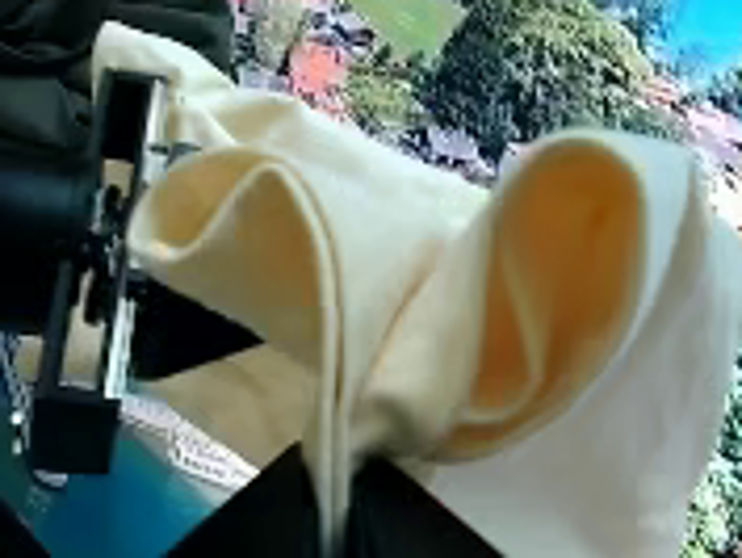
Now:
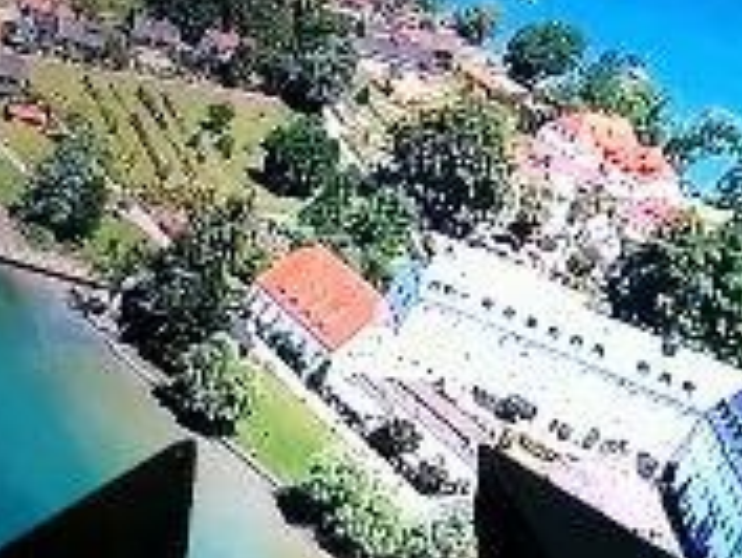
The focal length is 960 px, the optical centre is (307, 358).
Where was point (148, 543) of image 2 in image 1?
on the gripper
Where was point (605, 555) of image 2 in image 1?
on the gripper
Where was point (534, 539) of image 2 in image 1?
on the gripper
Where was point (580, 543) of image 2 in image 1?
on the gripper
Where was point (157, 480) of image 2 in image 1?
on the gripper
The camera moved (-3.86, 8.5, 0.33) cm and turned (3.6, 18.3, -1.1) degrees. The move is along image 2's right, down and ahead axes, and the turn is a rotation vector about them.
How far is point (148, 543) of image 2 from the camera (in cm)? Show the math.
In image 1: it moves with the camera, so can't triangulate
Depth ≈ 13.4 cm
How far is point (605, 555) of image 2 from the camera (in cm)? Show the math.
In image 1: it moves with the camera, so can't triangulate
Depth ≈ 12.0 cm
